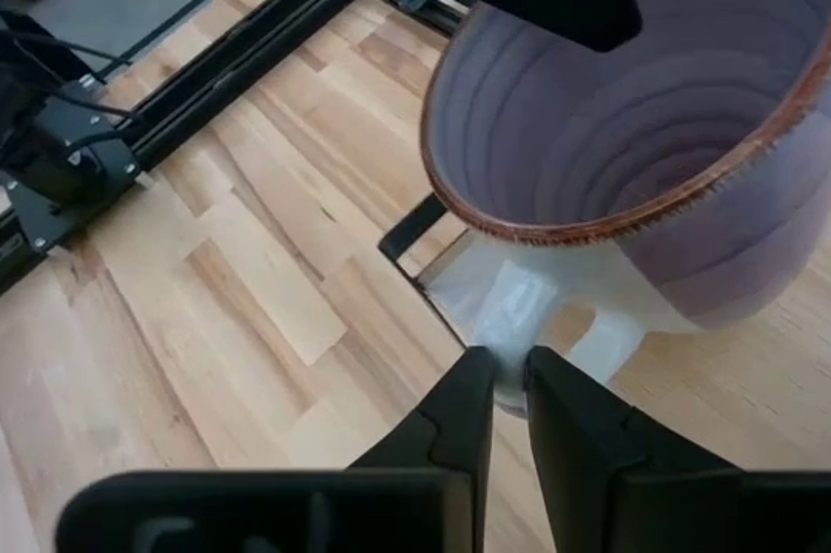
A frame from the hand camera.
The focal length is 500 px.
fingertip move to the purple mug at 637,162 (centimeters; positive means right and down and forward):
(+4.3, -3.5, +6.7)
